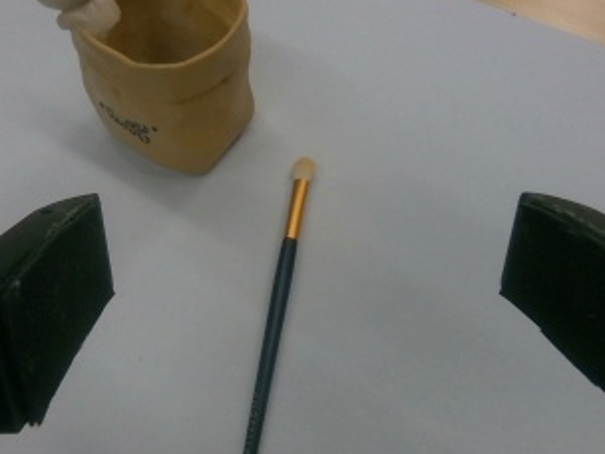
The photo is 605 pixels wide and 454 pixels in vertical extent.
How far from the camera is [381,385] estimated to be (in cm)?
18.9

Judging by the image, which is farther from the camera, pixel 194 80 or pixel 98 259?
pixel 194 80

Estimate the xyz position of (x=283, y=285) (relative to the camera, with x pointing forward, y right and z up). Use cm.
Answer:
(20.3, -0.9, -2.7)

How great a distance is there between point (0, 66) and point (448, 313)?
0.297 metres

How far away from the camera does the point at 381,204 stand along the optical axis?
0.230 metres

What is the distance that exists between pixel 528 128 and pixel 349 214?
12.3cm

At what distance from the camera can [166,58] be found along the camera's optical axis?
233 mm

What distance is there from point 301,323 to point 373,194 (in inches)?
3.13

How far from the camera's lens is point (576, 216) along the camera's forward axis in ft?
0.274

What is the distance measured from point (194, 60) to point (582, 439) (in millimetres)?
218

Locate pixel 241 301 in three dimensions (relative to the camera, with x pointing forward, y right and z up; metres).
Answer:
(0.201, -0.028, -0.035)

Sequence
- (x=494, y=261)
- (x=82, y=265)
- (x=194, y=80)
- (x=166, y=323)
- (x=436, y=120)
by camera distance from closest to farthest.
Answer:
(x=82, y=265) < (x=194, y=80) < (x=166, y=323) < (x=494, y=261) < (x=436, y=120)

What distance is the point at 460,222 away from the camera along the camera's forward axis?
0.746 ft

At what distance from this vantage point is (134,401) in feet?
0.588

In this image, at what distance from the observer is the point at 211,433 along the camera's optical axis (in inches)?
6.93

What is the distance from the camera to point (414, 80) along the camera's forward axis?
0.271m

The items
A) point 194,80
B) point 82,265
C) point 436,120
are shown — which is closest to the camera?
point 82,265

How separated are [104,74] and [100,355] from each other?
0.399 feet

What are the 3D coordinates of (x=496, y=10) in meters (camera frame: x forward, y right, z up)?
(0.305, 0.134, 0.150)

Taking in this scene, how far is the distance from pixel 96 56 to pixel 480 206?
19.6 cm

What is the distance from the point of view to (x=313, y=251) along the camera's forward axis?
215 mm

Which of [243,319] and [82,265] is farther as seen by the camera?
[243,319]

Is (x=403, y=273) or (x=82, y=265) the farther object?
(x=403, y=273)
